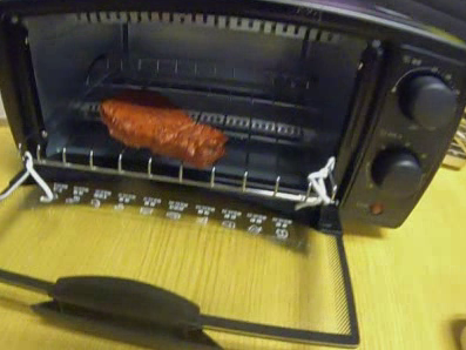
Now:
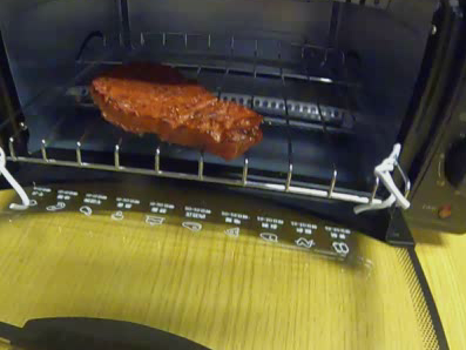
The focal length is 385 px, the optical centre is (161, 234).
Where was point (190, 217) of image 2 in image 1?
[172, 209]
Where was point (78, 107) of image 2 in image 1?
[87, 120]
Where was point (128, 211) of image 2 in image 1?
[127, 204]
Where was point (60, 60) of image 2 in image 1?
[73, 80]
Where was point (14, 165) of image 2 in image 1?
[39, 166]
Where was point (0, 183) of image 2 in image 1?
[28, 181]
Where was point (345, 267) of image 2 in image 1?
[290, 250]
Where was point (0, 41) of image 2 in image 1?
[31, 67]
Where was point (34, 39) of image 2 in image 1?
[54, 62]
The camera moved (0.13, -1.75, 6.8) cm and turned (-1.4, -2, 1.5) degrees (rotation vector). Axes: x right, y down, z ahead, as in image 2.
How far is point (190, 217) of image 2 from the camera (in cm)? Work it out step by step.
Same point in image 1: (172, 209)
Lens distortion: small
Without the rotation = (172, 209) rotated by (1.4, 2, -1.5) degrees = (185, 199)
Disparity in y = 199 − 217 = -18 px
Pixels from centre = 199 − 234 = -35 px
Depth = (focal length × move down − pixels from centre × move ahead) / disparity = (385 × (-1.75) − (-35) × 6.8) / (-18) = (-673.75 − (-238)) / (-18) = -435.75 / (-18) = 24.2 cm
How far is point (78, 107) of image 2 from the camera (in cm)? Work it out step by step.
Same point in image 1: (87, 120)
Lens distortion: too large to triangulate
Depth by eye ≈ 28.2 cm
